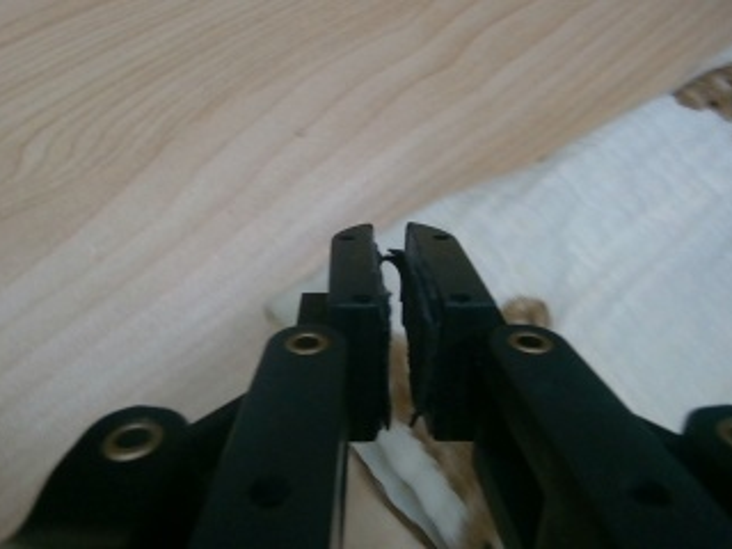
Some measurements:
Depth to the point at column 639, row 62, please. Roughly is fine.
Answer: 0.22 m.
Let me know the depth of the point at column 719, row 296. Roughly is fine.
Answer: 0.17 m.
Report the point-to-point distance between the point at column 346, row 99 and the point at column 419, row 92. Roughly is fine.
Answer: 0.03 m.
